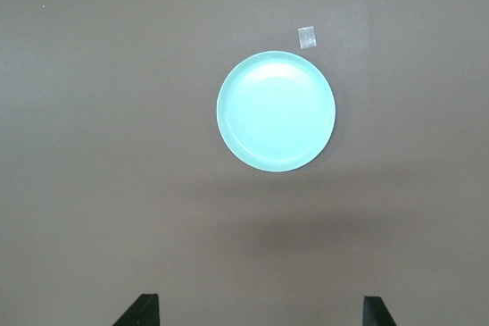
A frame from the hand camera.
Question: Should the end effector go left or right so it's aligned with the small pale scrap at <308, 41>?
Answer: right

Question: How far ahead of the fingertips, along the gripper's axis, is the small pale scrap at <308, 41>? Report lengths in millimetres.
Answer: approx. 378 mm

